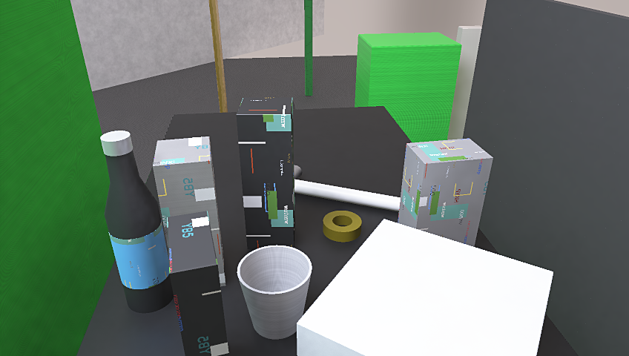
Q: What's the distance to the bottle at pixel x=135, y=229 from the camera position (centimetres)? Number only.
A: 51.6
Q: More than 30 cm between the camera and the box at pixel x=444, y=188?
A: yes
Q: how far apart the box at pixel x=444, y=188 and point x=171, y=173
(Unit: centimetres) Number only.
A: 34.5
Q: between point x=171, y=173 and point x=306, y=216 which is further from camera
A: point x=306, y=216
Q: For the log: distance between point x=268, y=280 and the bottle at pixel x=135, y=229 (centimetres)? Number only.
A: 17.2
Q: Camera distance of point x=97, y=275 (centimetres)? Number only.
A: 111.8
